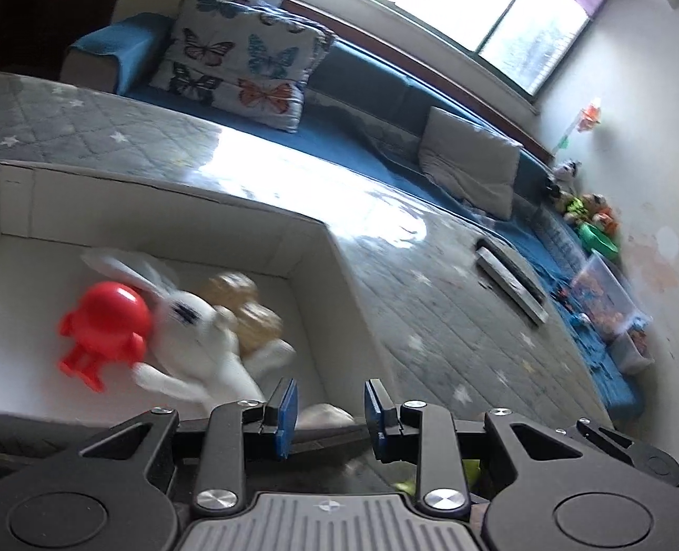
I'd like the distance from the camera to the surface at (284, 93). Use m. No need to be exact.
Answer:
1.4
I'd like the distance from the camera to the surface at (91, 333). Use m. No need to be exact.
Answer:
0.2
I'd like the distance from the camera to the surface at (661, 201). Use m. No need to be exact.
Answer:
1.6
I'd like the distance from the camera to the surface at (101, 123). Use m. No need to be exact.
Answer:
0.4
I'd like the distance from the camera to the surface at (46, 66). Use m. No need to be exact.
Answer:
1.4
